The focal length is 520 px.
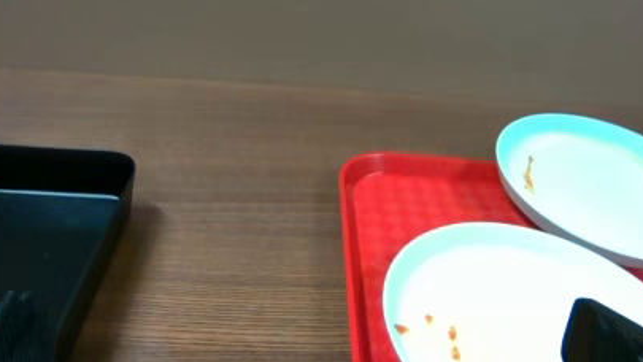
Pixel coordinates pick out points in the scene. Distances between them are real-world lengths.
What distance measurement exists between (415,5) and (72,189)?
401 millimetres

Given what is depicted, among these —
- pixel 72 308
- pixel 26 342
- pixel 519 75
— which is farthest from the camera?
pixel 519 75

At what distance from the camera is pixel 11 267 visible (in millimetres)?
326

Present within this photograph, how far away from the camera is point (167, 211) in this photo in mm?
390

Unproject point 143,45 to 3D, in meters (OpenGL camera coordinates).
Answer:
(-0.202, 0.154, -0.570)

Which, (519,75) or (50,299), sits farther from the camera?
(519,75)

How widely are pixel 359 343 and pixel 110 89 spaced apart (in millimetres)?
399

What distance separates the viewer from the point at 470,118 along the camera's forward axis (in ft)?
1.907

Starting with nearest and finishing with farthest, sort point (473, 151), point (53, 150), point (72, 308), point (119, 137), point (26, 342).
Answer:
point (26, 342), point (72, 308), point (53, 150), point (119, 137), point (473, 151)

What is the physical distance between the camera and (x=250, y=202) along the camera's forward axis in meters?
0.411

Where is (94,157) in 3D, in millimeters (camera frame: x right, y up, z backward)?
(-166, 17, -371)

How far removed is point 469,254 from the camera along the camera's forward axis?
37.4 cm

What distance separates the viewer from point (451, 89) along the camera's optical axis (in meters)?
0.633

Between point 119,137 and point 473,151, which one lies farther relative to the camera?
point 473,151

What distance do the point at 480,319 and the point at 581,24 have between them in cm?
43.0

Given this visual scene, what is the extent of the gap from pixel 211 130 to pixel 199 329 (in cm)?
23.7

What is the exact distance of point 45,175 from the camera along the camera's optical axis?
1.242 ft

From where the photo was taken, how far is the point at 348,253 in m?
0.356

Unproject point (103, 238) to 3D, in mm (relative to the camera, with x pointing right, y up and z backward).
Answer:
(-133, -35, -313)

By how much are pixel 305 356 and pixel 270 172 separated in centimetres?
18.7

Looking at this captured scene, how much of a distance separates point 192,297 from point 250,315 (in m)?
0.038

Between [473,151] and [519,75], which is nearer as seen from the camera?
[473,151]

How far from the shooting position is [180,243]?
0.364 m
